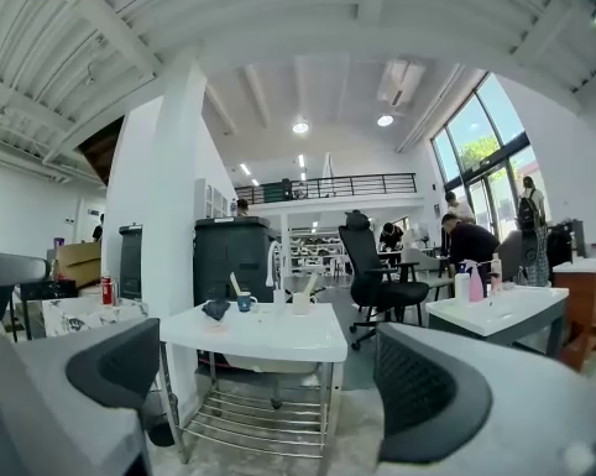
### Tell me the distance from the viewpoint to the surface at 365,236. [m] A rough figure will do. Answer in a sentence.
I'd say 1.8 meters.

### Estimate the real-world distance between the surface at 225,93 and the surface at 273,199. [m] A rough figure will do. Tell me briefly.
Around 3.9 meters, point to point.

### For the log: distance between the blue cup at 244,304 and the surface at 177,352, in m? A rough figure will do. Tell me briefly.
0.5 meters or so.

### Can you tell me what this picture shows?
It's a wide-angle view of a bright, white, high-ceilinged workspace with white sinks on stands, a black office chair, several people in the background and a railed upper level.

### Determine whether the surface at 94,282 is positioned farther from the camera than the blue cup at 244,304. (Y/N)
Y

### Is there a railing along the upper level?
Yes, a dark one.

